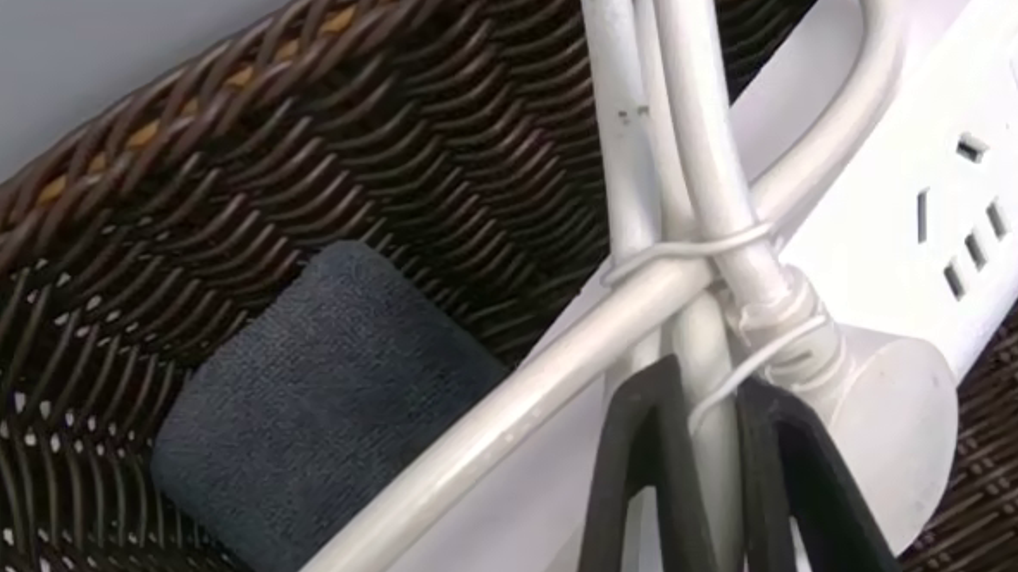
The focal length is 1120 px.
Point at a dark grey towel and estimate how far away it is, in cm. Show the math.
Position in the image: (326, 395)
Edge pixels: (196, 521), (426, 300)
Size in pixels = sqrt((426 - 196)^2 + (521 - 300)^2) = 319 px
Physical size ≈ 6.5 cm
Distance = focal length * physical size / size in pixels = 1120 * 6.5 / 319 = 22.8 cm
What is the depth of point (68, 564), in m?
0.215
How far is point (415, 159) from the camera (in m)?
0.232
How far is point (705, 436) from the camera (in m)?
0.158
